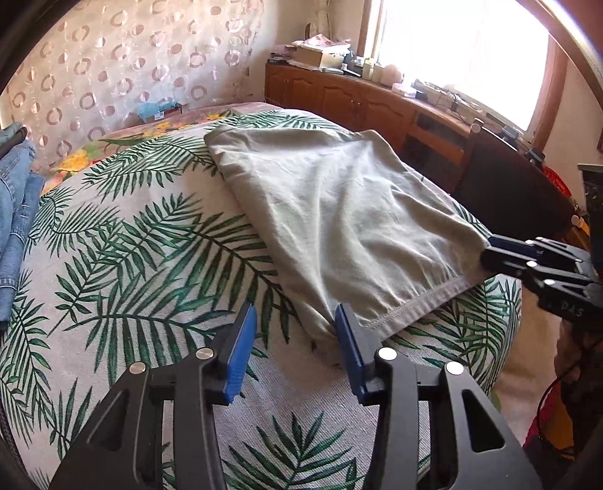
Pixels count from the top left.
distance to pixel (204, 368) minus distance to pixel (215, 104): -1.58 m
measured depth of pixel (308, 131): 0.26 m
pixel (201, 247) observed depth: 0.16 m
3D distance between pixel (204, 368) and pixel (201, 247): 0.11 m
